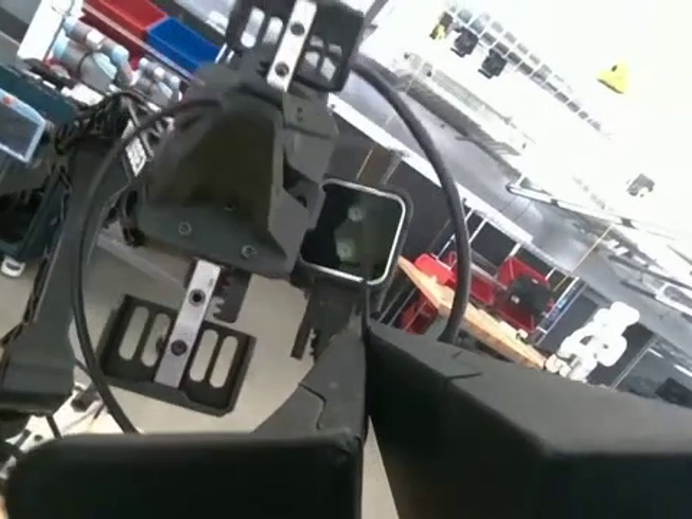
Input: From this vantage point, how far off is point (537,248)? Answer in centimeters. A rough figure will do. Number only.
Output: 486
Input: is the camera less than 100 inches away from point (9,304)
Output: Yes.
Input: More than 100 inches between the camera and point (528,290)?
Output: Yes.
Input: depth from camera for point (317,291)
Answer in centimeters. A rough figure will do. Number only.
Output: 22
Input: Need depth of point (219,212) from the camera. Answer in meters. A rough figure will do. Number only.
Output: 0.18
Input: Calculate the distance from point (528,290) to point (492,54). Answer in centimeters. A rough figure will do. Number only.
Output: 199
